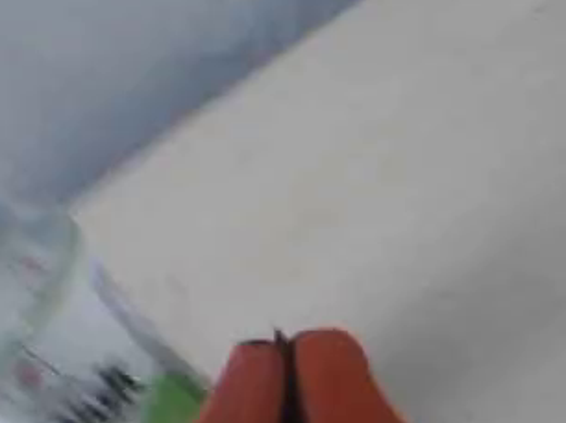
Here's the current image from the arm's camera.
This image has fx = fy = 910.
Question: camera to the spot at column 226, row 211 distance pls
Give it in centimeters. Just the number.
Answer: 55.5

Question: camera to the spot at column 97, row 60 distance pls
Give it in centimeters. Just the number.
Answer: 74.3

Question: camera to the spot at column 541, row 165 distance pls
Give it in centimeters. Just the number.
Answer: 44.8

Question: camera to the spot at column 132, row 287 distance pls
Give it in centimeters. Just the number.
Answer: 54.4

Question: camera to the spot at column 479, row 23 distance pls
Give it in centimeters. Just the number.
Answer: 57.9

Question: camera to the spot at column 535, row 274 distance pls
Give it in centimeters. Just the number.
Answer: 39.7

